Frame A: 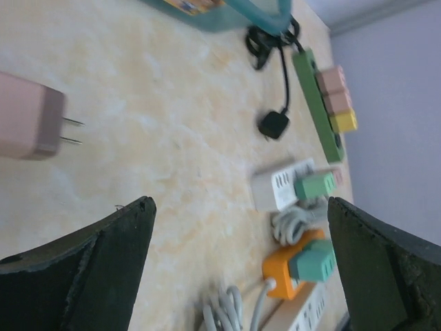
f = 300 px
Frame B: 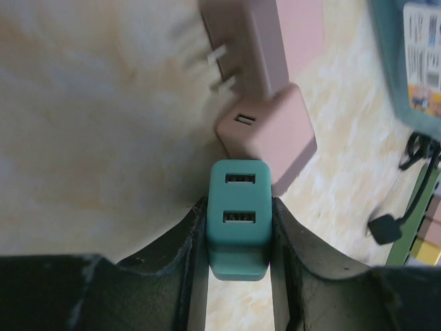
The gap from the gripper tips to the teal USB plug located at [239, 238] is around 3.8 centimeters.
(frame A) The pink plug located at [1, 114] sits 12.9 centimeters from the gripper's fingertips.
